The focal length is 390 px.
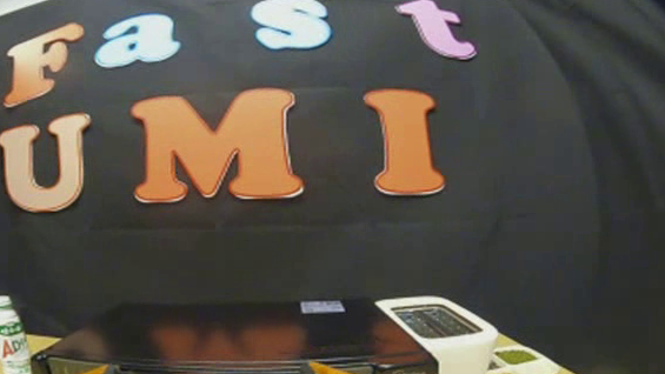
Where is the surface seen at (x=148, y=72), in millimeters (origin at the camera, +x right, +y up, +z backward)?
(-439, 354, -865)

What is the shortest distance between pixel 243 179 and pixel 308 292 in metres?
0.340

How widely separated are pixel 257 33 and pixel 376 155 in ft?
1.490

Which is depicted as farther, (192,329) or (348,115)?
(348,115)

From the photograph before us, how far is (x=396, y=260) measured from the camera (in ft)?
2.958

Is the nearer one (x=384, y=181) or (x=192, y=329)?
(x=192, y=329)

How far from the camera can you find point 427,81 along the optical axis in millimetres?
945

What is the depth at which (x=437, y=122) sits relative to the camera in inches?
36.94

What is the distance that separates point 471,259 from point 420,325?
0.477 m

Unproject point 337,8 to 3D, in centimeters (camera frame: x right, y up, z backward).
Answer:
(5.3, 54.6, -93.8)

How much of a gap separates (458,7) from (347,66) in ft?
1.509

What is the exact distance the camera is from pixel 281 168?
2.891 feet

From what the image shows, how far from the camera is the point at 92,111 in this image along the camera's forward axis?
2.760 feet

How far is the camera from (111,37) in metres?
0.857

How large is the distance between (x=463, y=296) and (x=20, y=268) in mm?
1215

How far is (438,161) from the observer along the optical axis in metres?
0.931

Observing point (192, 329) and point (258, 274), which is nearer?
point (192, 329)

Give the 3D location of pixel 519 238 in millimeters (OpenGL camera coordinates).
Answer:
(518, -130, -946)

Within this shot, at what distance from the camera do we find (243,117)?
2.878 ft

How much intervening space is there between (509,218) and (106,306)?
3.563 feet

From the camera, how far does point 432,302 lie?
602mm
